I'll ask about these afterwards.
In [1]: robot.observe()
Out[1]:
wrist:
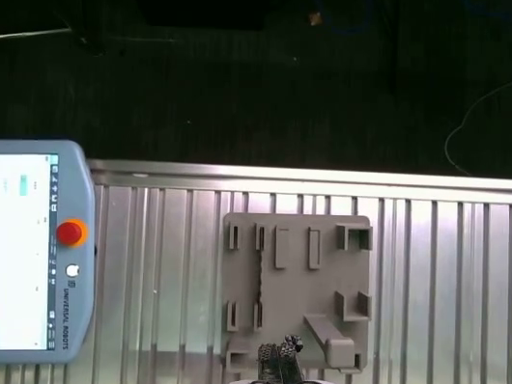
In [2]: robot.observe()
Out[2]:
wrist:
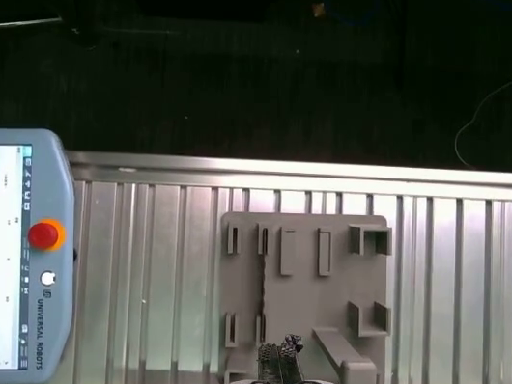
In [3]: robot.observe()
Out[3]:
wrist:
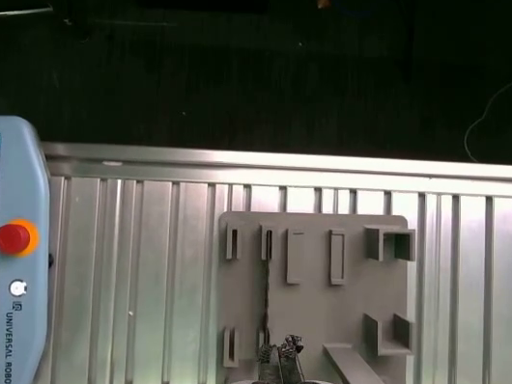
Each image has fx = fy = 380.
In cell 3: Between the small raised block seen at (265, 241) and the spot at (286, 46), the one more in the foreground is the small raised block seen at (265, 241).
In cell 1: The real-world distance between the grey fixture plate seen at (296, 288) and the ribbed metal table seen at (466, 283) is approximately 253 millimetres.
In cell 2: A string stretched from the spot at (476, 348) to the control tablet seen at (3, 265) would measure 590 millimetres.
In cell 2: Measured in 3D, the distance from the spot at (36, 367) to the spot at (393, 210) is 466 millimetres.
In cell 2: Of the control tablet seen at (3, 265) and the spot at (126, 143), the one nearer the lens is the control tablet seen at (3, 265).
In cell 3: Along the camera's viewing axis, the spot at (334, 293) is 415 millimetres out.
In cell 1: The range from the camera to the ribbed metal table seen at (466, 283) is 557 millimetres.
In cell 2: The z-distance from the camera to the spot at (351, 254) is 479 millimetres.
